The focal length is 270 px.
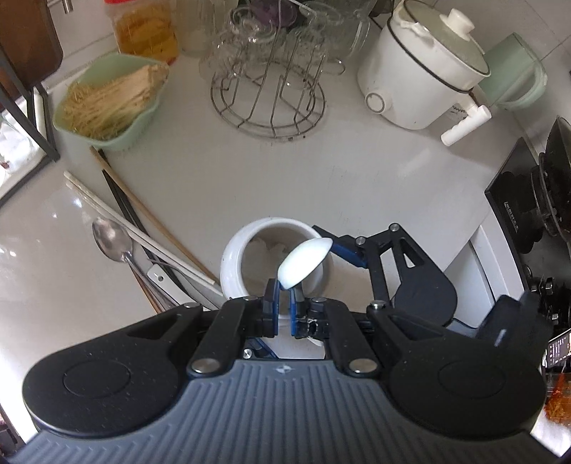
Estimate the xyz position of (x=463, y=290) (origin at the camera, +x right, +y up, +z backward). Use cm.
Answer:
(41.8, -15.3, -51.3)

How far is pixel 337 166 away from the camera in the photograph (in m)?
0.36

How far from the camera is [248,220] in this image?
0.31 meters

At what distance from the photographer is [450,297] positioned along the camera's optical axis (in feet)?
0.46

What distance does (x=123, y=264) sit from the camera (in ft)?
0.85

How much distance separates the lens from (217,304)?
27.0cm

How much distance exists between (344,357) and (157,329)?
2.31 inches

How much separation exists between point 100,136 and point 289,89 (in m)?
0.28

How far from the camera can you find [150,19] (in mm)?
242

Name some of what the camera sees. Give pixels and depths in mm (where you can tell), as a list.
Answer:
- white ceramic spoon (305, 262)
- wooden chopstick (150, 213): 279 mm
- stove (535, 199)
- white electric pot (421, 71): 287 mm
- white jar (239, 256)
- metal spoon (112, 241): 261 mm

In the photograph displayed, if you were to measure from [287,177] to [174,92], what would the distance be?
21.0cm

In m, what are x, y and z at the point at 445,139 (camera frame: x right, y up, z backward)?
(0.288, 0.155, -0.403)

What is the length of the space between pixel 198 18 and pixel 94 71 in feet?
0.56

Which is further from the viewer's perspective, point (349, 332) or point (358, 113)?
point (358, 113)

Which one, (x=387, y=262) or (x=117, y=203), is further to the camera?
(x=387, y=262)

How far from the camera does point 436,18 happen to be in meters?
0.25

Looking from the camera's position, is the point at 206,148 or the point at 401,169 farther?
the point at 401,169

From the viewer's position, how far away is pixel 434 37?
236 mm
